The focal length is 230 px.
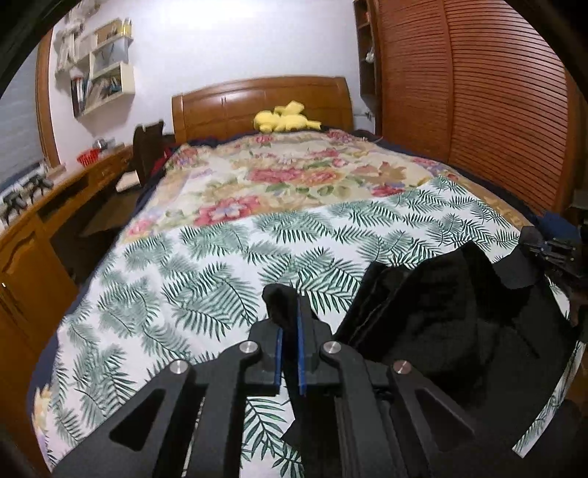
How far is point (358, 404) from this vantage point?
49 millimetres

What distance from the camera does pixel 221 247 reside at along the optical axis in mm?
504

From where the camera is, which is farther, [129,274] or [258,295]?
[129,274]

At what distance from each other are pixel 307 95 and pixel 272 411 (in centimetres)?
195.9

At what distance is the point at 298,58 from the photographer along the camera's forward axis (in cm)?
143.5

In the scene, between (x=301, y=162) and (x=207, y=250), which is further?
(x=301, y=162)

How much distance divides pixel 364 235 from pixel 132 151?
1960 mm

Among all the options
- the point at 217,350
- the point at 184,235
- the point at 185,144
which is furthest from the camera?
the point at 185,144

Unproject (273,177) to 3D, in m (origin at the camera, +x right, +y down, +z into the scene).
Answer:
(-0.078, -0.276, 0.905)

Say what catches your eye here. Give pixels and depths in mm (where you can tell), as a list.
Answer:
- wooden headboard (228, 103): 1471 mm
- floral blanket (294, 172): 946 mm
- palm-leaf sheet (220, 265): 450 mm
- slatted wardrobe (477, 92)
- yellow plush toy (284, 117): 1476 mm
- wooden desk (44, 220)

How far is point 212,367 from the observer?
6.7cm

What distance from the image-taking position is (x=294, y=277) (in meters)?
0.42

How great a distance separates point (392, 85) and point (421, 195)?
114.1 centimetres

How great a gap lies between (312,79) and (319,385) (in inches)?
80.82

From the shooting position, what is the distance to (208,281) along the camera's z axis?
0.41 m

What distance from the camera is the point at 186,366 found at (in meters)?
0.06

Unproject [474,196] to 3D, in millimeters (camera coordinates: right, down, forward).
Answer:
(611, -160, 559)

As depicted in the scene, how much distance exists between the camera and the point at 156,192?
91.6cm
